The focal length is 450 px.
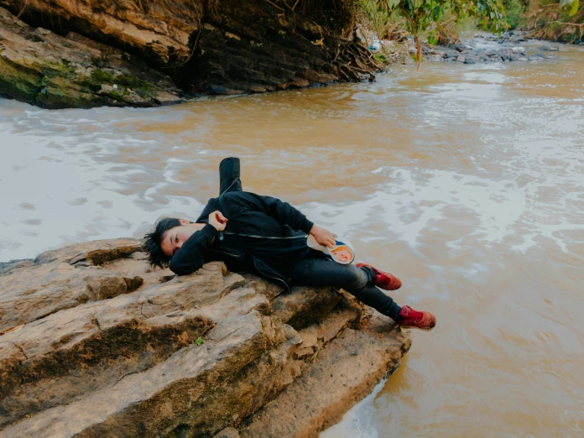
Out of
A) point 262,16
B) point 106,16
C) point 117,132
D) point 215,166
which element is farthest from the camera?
point 262,16

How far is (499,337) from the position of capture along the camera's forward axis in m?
3.37

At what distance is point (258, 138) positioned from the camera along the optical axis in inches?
317

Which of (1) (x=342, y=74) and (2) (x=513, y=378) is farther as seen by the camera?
(1) (x=342, y=74)

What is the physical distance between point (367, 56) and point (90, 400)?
48.2 feet

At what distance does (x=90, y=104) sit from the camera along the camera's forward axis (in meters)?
9.29

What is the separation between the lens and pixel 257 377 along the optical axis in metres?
2.38

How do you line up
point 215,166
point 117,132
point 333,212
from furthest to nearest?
point 117,132 > point 215,166 > point 333,212

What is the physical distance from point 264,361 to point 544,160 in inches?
241

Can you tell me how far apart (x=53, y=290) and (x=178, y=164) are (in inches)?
171

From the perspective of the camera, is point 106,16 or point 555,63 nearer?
point 106,16

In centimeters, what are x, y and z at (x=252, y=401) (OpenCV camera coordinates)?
(-21, 98, 244)

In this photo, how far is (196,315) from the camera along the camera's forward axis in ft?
8.00

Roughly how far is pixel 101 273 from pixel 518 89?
1258cm

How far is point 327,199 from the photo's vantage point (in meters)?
5.72

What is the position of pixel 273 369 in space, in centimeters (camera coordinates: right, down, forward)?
(-10, 83, 249)

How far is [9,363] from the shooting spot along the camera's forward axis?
6.62 ft

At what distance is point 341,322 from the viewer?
3268 millimetres

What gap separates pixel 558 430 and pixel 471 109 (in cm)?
865

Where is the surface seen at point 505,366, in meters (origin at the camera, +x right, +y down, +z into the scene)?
(1.44, 0.99, 3.10)

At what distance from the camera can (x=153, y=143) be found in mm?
7595

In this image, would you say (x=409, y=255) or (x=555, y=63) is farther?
(x=555, y=63)

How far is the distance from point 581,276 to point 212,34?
10.0 m
